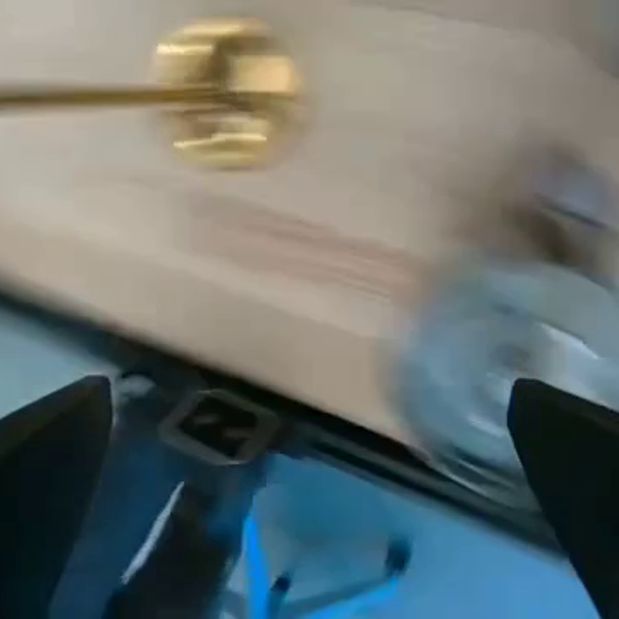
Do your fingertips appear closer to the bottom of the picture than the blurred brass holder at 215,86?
Yes.
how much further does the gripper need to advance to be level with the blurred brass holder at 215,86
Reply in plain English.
Roughly 0.169 metres ahead of the tips.
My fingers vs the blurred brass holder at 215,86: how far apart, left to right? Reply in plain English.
Close to 0.032 metres left.
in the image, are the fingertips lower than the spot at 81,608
No.
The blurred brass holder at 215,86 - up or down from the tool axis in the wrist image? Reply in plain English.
Go up to aim at the blurred brass holder at 215,86.
